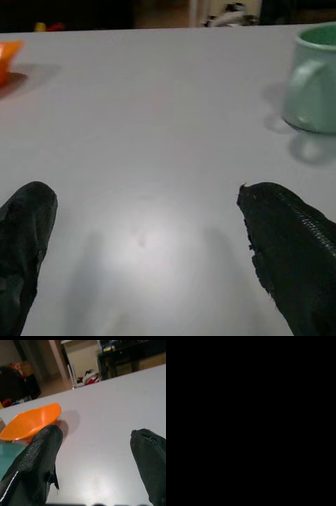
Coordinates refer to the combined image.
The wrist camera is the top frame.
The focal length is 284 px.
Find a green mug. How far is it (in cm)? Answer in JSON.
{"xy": [322, 76], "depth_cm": 22.0}
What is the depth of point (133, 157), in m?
0.255
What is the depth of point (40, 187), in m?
0.095
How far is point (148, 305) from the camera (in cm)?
15.3
